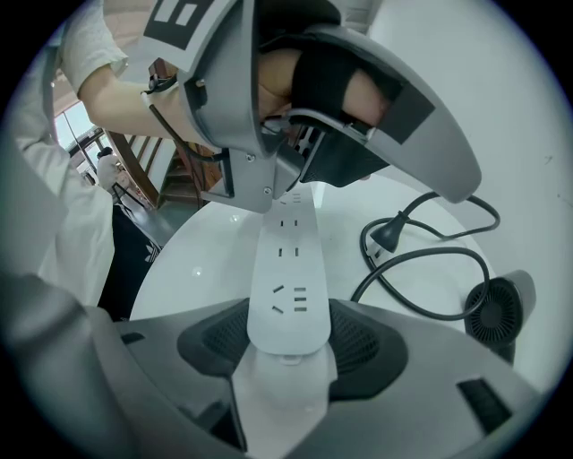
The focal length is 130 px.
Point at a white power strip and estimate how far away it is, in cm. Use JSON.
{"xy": [289, 315], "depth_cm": 9.2}
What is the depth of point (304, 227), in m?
0.12
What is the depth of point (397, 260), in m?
0.12
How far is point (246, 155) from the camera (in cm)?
6.4
